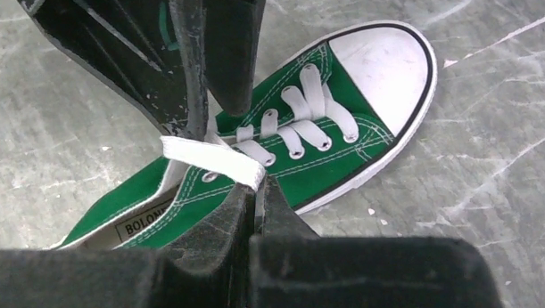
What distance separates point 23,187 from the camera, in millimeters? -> 285 millimeters.
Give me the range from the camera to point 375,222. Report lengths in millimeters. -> 262 millimeters.
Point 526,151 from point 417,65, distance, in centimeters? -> 10.4 centimeters.
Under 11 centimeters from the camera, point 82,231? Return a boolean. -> False
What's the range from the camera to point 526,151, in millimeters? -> 257 millimeters.
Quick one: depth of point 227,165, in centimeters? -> 15.1 centimeters.
